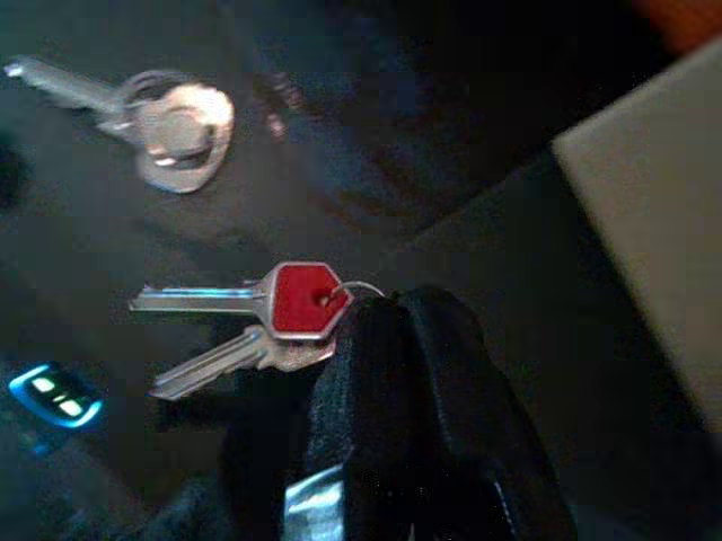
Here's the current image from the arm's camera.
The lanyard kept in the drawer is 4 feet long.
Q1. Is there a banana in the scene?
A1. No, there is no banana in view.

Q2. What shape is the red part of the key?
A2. Roughly a hexagon

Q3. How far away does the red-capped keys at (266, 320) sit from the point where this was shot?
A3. Around 11.2 cm

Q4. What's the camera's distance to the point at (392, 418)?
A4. Around 6.0 cm

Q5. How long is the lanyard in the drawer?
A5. 4 feet

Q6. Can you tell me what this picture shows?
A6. Black gripper fingers are next to some metal keys, one with a red head, on a dark surface with a small blue-lit object nearby.

